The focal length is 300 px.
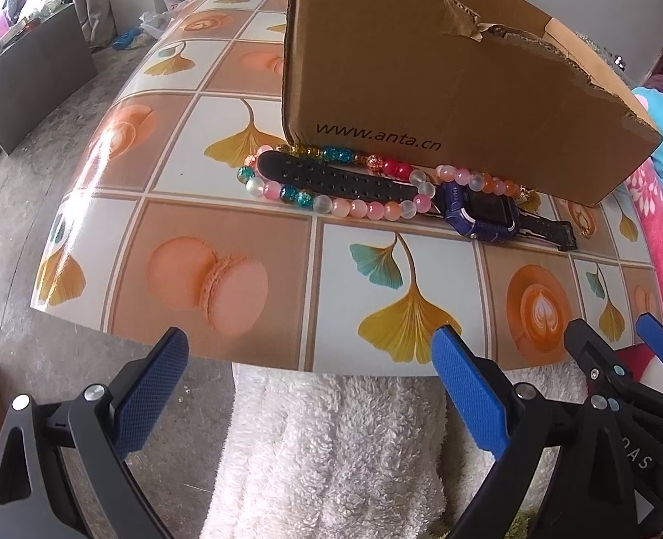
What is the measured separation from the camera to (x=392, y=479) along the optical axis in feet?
0.512

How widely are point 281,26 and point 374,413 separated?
0.371m

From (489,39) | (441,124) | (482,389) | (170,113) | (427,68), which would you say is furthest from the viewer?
(170,113)

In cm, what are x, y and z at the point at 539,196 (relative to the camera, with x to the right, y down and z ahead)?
(17.5, -5.6, 20.4)

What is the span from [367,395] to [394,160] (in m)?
0.144

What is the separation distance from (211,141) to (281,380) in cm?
16.0

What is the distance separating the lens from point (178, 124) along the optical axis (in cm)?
17.3

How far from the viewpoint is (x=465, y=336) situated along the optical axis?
5.80 inches

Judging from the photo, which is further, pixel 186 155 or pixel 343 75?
pixel 186 155

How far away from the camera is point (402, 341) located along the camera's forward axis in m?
0.142

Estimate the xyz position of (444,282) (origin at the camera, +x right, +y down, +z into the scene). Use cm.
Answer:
(6.2, 0.8, 15.8)

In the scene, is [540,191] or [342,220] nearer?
[342,220]

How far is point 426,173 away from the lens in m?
0.188

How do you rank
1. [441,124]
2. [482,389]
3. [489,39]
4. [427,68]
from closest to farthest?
1. [482,389]
2. [489,39]
3. [427,68]
4. [441,124]

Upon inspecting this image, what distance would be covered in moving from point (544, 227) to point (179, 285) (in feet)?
0.797

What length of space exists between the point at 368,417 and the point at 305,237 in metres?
0.114

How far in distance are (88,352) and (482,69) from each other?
806 millimetres

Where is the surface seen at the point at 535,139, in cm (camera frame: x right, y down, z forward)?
(13.9, -8.2, 15.5)

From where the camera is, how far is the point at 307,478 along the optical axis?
6.00 inches

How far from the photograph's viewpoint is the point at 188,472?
0.469 m

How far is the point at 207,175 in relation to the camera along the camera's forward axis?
0.526 ft

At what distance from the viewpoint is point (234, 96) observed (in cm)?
19.0

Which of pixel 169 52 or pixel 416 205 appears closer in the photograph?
pixel 416 205
